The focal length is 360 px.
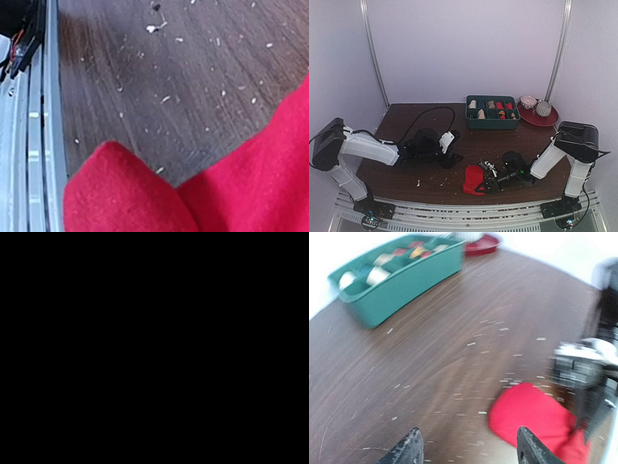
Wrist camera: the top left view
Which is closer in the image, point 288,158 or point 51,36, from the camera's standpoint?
point 288,158

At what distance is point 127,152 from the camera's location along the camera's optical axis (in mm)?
105

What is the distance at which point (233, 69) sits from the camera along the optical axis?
0.411 feet

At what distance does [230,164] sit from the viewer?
0.099 metres

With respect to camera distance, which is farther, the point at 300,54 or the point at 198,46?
the point at 198,46

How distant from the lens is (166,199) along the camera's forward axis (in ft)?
0.316

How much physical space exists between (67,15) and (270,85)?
26.0cm

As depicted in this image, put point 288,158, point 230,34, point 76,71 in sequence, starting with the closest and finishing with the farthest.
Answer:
point 288,158 < point 230,34 < point 76,71

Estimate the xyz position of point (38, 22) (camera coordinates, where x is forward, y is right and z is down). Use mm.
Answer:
(385, -129, -106)

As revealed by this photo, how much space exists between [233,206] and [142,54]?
0.357ft

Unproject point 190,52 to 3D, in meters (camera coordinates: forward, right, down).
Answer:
(0.149, 0.015, -0.026)

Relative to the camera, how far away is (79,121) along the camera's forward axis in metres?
0.215

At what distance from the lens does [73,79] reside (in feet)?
0.813

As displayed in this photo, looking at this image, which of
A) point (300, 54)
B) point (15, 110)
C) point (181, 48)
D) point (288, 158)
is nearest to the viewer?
point (288, 158)

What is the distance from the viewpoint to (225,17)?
139 millimetres

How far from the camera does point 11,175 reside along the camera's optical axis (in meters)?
0.283

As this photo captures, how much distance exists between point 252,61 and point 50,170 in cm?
15.7

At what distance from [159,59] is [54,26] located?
0.719 feet

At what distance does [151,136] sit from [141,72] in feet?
0.127

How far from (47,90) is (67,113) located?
65mm

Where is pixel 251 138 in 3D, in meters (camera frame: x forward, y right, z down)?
(0.099, 0.027, 0.006)

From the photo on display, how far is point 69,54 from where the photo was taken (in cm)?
27.7

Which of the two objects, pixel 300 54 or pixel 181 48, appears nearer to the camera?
pixel 300 54
